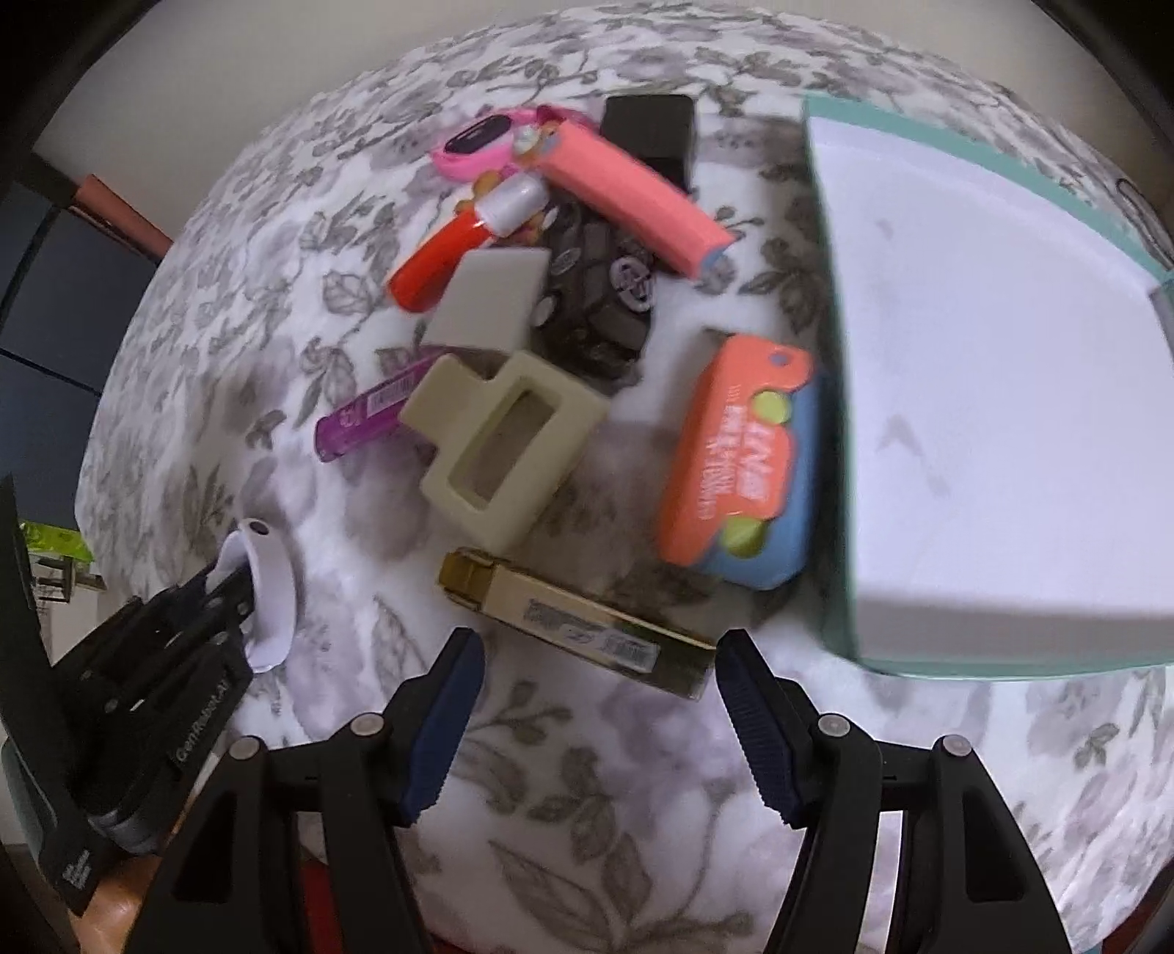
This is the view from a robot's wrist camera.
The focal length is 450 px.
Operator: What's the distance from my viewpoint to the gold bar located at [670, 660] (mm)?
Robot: Roughly 114 mm from the viewpoint.
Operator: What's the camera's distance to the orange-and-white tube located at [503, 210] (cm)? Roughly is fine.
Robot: The orange-and-white tube located at [503, 210] sits about 13 cm away.
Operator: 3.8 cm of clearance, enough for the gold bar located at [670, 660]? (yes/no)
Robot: yes
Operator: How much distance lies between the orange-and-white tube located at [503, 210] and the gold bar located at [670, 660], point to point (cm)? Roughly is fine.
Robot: I get 16 cm.
